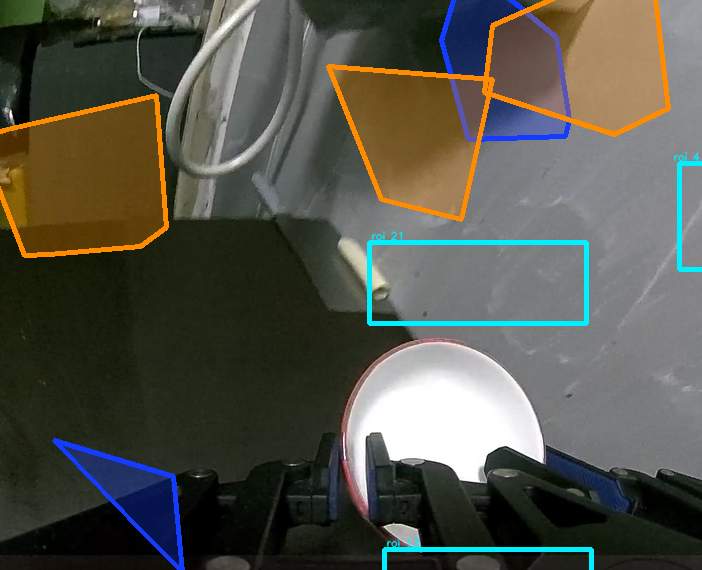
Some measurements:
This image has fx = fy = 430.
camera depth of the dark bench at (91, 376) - 268 millimeters
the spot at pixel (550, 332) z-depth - 297 millimeters
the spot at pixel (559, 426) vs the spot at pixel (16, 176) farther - the spot at pixel (16, 176)
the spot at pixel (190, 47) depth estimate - 878 millimeters
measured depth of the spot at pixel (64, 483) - 197 millimeters
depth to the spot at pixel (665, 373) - 216 millimeters
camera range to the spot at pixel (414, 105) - 416 millimeters
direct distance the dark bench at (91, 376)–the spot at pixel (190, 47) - 919 millimeters
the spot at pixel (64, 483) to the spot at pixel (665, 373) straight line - 387 millimeters
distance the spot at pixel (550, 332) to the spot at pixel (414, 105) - 266 millimeters
